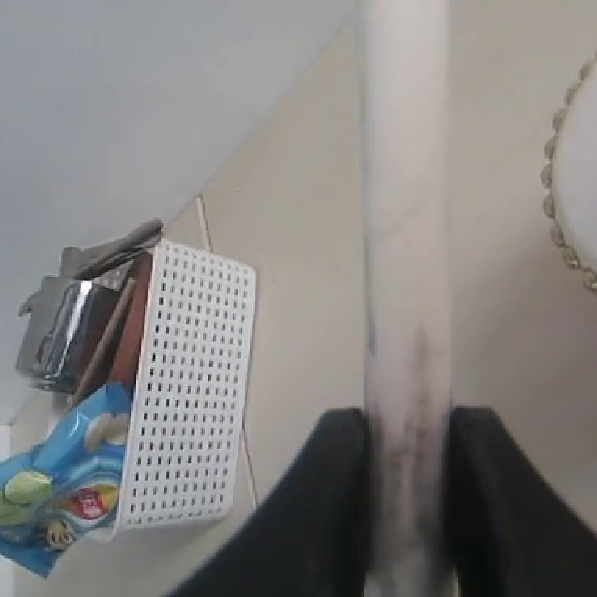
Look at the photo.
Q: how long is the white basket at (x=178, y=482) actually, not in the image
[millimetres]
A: Around 193 millimetres
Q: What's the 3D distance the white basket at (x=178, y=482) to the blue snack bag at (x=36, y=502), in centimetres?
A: Around 9.0 centimetres
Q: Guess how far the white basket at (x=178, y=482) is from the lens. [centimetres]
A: Around 54.3 centimetres
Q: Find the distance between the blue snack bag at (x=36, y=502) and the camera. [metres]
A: Around 0.500 metres
